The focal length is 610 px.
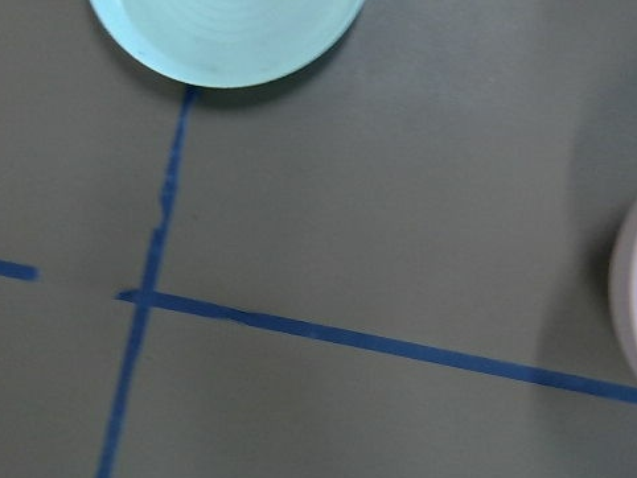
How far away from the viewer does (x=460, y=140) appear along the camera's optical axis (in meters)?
0.395

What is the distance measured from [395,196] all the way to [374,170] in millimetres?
21

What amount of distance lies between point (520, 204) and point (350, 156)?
0.113m

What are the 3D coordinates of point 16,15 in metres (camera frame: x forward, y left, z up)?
(0.406, 0.199, 0.148)

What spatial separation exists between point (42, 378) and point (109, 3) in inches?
9.62

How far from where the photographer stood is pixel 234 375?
1.285 feet

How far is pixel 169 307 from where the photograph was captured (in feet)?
1.295

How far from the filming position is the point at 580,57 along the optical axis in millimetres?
395

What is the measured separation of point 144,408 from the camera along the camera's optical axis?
0.392 meters

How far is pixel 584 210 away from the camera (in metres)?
0.390

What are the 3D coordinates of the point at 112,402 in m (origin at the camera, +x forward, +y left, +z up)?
(0.393, 0.132, -0.105)

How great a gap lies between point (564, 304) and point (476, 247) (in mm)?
67

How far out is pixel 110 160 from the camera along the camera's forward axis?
401 mm

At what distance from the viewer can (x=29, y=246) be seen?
1.311 ft

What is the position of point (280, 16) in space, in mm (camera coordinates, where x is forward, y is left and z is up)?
(398, 24, 144)

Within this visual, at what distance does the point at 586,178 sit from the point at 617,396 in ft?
0.461

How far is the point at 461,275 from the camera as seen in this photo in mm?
392

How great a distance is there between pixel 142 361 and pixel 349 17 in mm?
256
